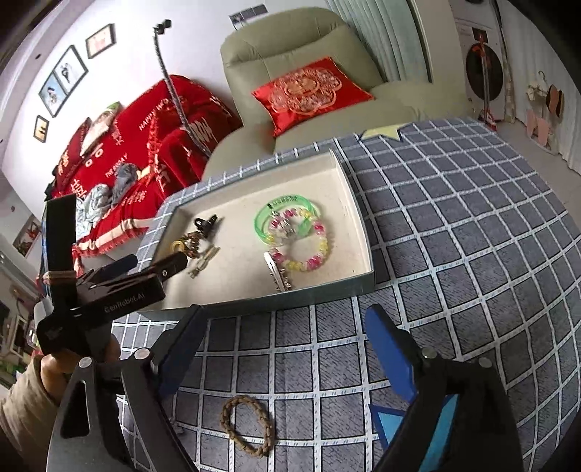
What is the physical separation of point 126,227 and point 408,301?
1260mm

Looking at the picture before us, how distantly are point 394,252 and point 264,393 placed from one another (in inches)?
6.92

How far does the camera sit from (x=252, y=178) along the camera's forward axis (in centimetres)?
32.8

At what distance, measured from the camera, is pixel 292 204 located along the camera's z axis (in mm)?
285

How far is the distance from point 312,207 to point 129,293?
21.2 centimetres

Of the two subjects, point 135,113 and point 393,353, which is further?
point 135,113

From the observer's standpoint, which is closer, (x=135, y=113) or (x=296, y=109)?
(x=296, y=109)

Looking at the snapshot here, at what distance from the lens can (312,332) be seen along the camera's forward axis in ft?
0.600

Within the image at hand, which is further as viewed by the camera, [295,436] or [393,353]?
[295,436]

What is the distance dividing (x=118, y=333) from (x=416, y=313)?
41.4cm

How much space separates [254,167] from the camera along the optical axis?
1.358ft

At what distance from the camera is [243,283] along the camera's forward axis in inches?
9.50

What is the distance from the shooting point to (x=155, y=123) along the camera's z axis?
30.83 inches

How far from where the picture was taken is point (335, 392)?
14.3 centimetres

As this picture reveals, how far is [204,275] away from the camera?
10.76 inches

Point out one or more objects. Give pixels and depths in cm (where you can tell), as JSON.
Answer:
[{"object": "bead bracelet", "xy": [301, 247]}, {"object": "shallow cream tray", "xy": [358, 222]}, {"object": "green bangle", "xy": [261, 221]}, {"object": "braided brown band", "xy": [247, 425]}, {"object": "silver clip", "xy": [278, 276], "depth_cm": 22.2}]

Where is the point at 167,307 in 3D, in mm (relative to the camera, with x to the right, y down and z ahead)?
(-158, 80, 265)

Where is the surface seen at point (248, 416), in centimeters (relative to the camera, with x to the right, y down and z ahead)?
(-3.1, 14.6, 15.2)
